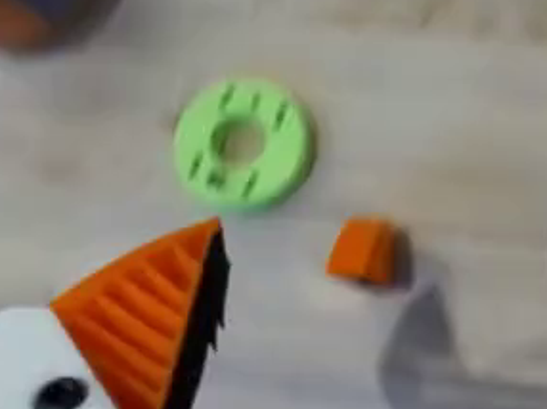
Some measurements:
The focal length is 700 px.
Give me the width of the lime-green disc located at (245,107), please. 3.5 inches.
How far does the camera sit from the lime-green disc located at (245,107)? 17.6 inches.
